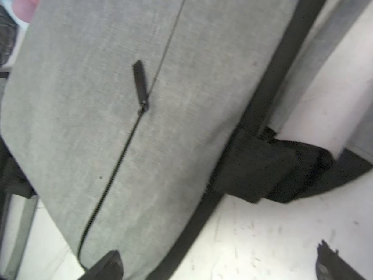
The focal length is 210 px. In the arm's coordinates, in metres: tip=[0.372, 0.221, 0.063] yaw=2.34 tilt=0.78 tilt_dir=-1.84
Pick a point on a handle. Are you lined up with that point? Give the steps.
Handle: at (272, 167)
Where the gripper would land if lowered straight down: (248, 240)
Error right in the image ≈ 0.023 m
Error up in the image ≈ 0.042 m
Image right, in the arm's axes = (cos(yaw), sin(yaw)) = (cos(2.34), sin(2.34)) = (-0.696, 0.718)
Image up, in the arm's axes = (-sin(yaw), cos(yaw)) = (-0.718, -0.696)
Move = error right × image right + error up × image up = 0.023 × (-0.696, 0.718) + 0.042 × (-0.718, -0.696) = (-0.046, -0.013) m
New position = tip + move = (0.372, 0.221) + (-0.046, -0.013) = (0.326, 0.208) m
Length of the move = √((-0.046)² + (-0.013)²) = 0.048 m
Lined up (within 0.02 m)? 0.048 ≥ 0.02, so no
